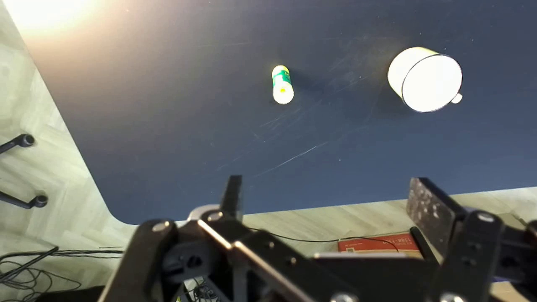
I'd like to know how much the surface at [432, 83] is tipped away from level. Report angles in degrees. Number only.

3

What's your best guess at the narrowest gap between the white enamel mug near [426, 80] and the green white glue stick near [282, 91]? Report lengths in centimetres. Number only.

17.6

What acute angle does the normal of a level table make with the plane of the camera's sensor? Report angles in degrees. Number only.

60

